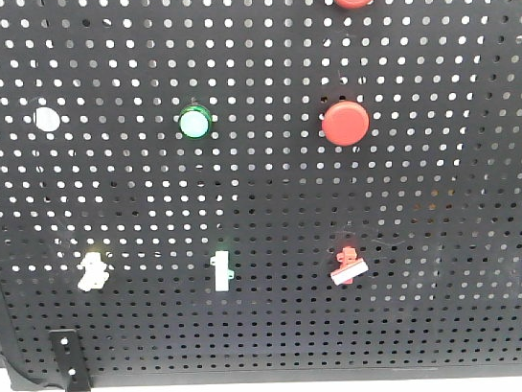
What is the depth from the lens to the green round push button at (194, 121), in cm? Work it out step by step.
Edges: (183, 133), (206, 109)
Real size ≈ 2.8 cm
Apparent size = √((206 - 183)² + (133 - 109)²) = 33 px
Focal length ≈ 470 px
Depth = focal length × real size / apparent size = 470 × 2.8 / 33 = 39.9 cm
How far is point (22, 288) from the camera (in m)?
0.486
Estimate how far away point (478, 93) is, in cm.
40.9
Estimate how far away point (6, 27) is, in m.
0.370
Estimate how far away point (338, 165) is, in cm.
43.1
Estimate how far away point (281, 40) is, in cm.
38.1
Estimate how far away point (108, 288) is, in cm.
49.1
